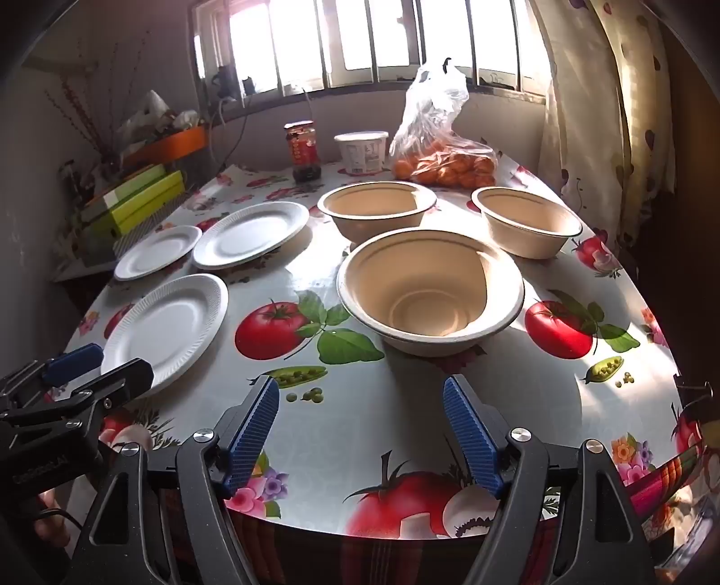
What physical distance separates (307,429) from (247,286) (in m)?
0.18

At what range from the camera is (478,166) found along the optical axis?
0.41m

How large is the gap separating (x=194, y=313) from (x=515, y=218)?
39.2cm

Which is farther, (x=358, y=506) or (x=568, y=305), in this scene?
(x=568, y=305)

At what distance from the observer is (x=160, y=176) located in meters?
0.57

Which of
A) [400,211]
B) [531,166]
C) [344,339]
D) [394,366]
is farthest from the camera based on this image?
[531,166]

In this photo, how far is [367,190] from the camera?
0.34m

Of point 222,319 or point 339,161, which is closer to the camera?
point 222,319

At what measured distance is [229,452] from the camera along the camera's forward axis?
0.07 metres

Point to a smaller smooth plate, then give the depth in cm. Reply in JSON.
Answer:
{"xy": [158, 252], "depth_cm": 38.5}

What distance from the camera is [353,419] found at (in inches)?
6.32

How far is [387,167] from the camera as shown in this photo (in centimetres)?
58.5

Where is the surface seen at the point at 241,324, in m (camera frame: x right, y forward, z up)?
(-0.107, 0.236, -0.016)

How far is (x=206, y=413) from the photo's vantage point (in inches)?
6.62

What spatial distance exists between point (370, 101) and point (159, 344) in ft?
2.48

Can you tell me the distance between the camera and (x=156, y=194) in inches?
21.19

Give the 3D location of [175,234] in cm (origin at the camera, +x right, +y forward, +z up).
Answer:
(-34.4, 42.4, 13.5)

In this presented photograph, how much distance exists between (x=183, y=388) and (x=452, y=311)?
23.0cm
